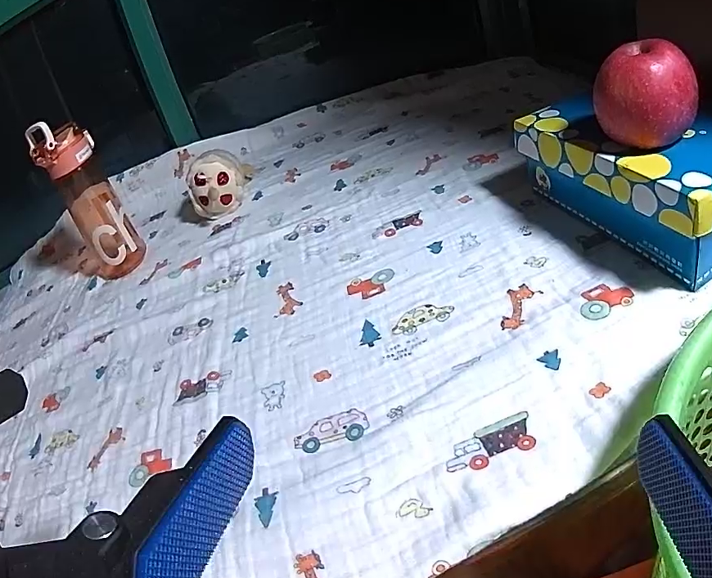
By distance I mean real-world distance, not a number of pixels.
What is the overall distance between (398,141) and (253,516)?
53.8 centimetres

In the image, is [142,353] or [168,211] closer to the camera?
[142,353]

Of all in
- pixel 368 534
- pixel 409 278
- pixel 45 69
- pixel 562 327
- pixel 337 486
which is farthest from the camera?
pixel 45 69

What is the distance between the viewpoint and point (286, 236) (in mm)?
570

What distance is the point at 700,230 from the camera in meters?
0.274

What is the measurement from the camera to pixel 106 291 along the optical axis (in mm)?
620

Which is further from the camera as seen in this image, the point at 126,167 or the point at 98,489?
the point at 126,167

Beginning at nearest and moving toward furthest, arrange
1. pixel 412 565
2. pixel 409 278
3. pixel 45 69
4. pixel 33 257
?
pixel 412 565, pixel 409 278, pixel 45 69, pixel 33 257

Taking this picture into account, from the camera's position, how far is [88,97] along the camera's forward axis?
72.2cm

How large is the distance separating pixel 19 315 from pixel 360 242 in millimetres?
575

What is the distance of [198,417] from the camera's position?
39.2cm

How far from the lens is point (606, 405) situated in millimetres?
270

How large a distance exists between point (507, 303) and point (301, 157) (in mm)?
469

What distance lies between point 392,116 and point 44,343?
61.4 centimetres

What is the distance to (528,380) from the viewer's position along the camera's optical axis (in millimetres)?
310

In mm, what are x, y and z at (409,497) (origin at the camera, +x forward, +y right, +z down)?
(277, 28, 122)

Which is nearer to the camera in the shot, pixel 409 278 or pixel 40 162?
pixel 409 278

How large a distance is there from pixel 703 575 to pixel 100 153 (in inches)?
36.42

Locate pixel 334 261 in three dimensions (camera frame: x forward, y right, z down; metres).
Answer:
(0.500, -0.022, -0.027)

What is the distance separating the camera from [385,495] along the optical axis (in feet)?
0.926

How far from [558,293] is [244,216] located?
16.80 inches

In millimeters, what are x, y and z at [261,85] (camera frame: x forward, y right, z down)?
(800, -170, -342)

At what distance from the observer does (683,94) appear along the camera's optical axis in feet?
0.938
